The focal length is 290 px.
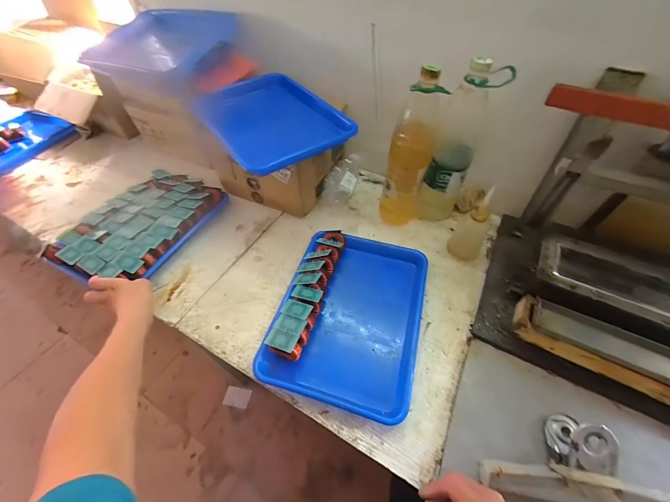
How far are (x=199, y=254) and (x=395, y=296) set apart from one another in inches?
16.95

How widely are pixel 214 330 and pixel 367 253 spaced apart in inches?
13.05

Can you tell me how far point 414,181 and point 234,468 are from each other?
3.565 ft

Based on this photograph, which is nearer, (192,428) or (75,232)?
(75,232)

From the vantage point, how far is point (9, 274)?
61.72 inches

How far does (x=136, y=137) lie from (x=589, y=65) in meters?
1.173

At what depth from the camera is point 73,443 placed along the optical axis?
27.0 cm

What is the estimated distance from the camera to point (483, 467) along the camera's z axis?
1.241 ft

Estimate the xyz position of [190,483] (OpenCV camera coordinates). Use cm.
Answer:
(-48.3, 77.7, 95.4)

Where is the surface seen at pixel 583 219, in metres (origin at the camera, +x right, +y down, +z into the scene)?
(0.493, -0.063, 0.568)

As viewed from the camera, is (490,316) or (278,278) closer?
(490,316)

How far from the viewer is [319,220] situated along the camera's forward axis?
0.698 m

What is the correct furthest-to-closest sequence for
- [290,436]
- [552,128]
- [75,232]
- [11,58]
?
[11,58], [290,436], [75,232], [552,128]

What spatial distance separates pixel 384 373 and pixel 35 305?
1837 millimetres

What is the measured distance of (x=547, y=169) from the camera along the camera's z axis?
0.536 m

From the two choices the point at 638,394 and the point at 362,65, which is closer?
the point at 638,394

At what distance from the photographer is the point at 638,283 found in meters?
0.492

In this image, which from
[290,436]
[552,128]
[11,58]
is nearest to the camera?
[552,128]

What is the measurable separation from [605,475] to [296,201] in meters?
0.654

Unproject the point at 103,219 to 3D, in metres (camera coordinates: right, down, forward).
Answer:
(-0.516, -0.070, 0.638)

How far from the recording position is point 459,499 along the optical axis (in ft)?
1.050

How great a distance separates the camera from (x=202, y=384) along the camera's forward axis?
1.131 metres

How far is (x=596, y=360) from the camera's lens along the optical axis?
1.430 ft
